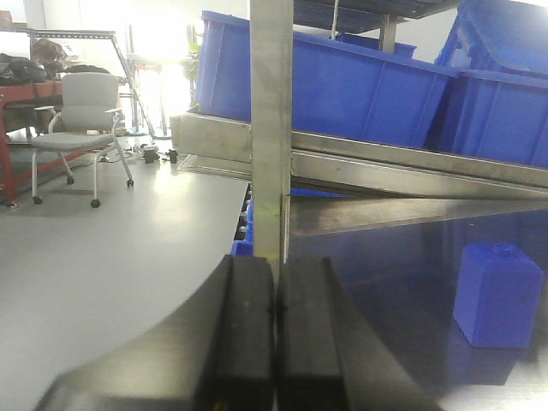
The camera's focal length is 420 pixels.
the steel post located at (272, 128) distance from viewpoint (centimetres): 65.8
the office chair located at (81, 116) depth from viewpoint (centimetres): 282.7
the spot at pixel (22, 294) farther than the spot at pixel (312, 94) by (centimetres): 88.7
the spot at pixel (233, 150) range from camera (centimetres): 71.3
